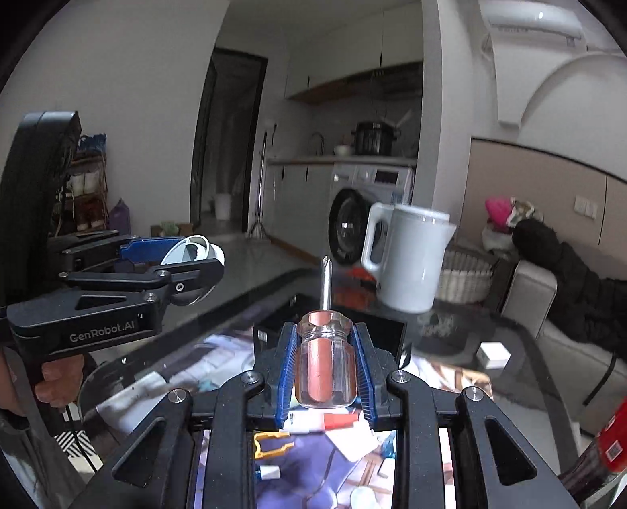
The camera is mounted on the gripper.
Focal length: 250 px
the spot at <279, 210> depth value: 248 cm
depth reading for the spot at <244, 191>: 259 cm
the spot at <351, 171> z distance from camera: 152 cm
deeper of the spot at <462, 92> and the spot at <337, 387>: the spot at <462, 92>
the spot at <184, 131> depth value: 148 cm
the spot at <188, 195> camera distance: 164 cm
